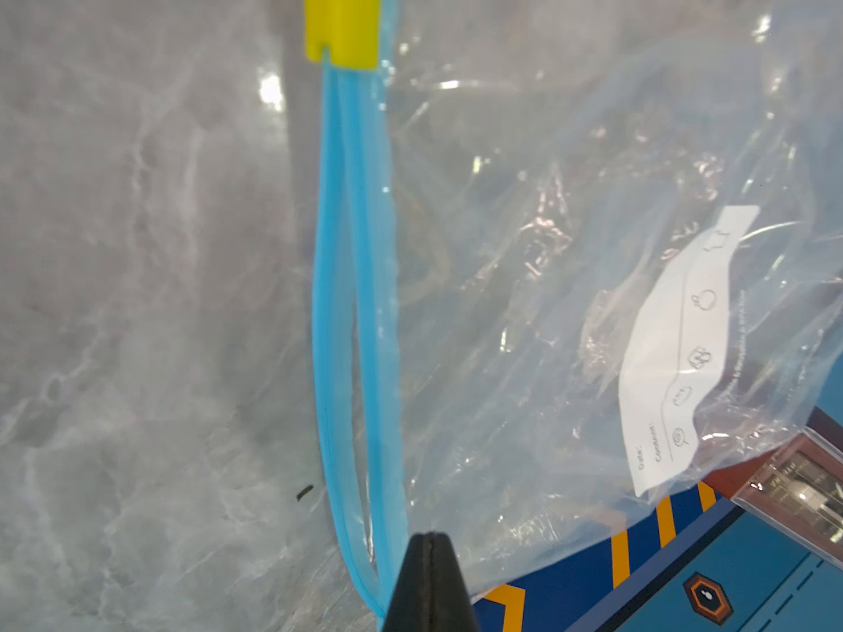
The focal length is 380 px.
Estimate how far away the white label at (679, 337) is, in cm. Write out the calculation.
Physical span ≈ 11.9 cm
Edge pixels: (643, 492), (705, 231)
Span in pixels = √((705 − 643)² + (492 − 231)²) = 268 px
Depth = focal length × physical span ÷ span in pixels = 380 × 11.9 ÷ 268 = 16.9 cm
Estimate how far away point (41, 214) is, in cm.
6.5
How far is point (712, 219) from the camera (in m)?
0.155
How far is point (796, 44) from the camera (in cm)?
13.7
